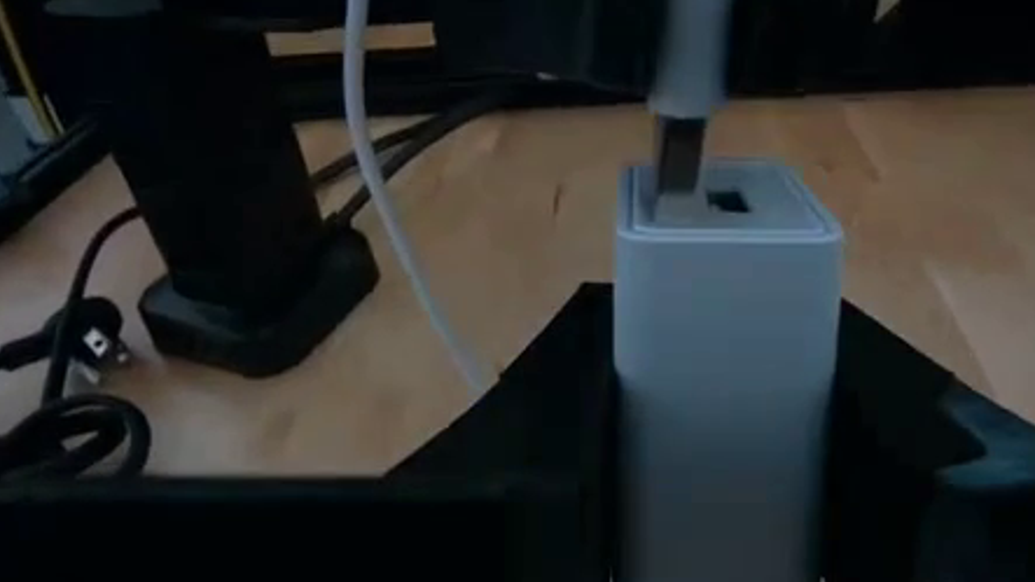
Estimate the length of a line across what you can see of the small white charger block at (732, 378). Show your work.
Actual size ≈ 2.2 cm
Endpoints: (620, 378), (832, 378)
Size in the image = 832 - 620 = 212 px
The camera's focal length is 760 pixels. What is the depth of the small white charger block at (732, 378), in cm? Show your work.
Distance from the camera = focal length × actual size / size in the image = 760 × 2.2 / 212 = 7.9 cm
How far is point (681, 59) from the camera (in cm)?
7.5
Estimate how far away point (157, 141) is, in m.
0.26
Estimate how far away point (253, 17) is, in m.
0.15
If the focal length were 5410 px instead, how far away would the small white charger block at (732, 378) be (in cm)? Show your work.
Distance from the camera = focal length × actual size / size in the image = 5410 × 2.2 / 212 = 56.1 cm
